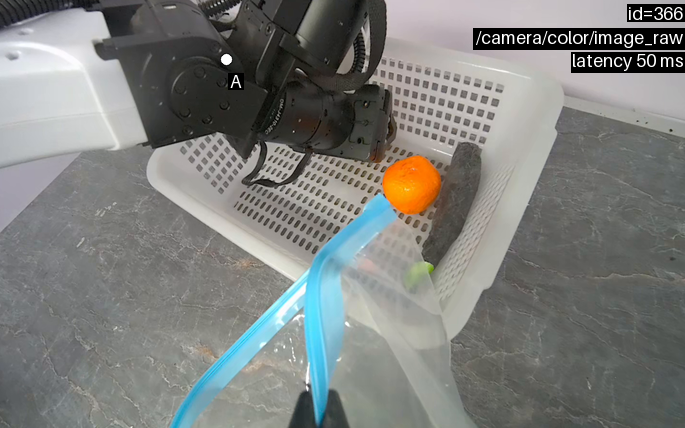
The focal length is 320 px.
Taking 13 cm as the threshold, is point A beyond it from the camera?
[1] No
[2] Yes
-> 2
